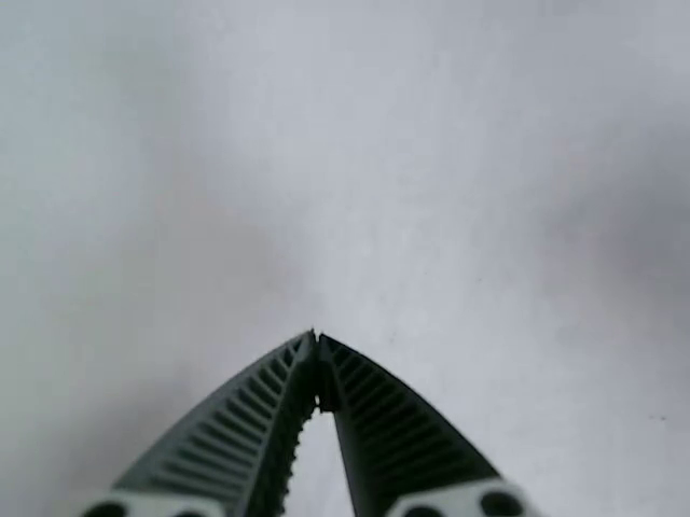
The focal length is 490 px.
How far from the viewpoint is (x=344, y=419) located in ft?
0.334

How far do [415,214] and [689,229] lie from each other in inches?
3.61

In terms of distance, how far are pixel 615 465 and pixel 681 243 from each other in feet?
0.255

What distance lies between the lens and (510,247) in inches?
6.70

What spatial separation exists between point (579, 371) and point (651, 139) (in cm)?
8.3

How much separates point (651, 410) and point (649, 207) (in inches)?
2.68

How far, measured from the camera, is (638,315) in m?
0.165

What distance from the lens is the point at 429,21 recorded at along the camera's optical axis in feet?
0.590

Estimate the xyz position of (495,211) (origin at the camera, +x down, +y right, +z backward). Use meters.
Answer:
(-0.014, 0.056, -0.172)

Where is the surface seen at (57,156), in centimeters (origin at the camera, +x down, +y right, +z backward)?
(-3.6, -10.4, -18.6)

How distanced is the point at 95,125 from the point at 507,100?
0.498 ft

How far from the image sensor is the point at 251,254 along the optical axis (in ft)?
0.583

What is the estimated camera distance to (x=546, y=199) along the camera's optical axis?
6.71 inches

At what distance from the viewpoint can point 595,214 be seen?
0.169 m

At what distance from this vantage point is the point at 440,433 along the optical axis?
9.3cm

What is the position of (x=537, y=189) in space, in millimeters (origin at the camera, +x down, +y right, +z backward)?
(-22, 71, -171)

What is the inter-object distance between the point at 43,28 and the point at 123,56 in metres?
0.036

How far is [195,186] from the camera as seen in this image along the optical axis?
18.1cm
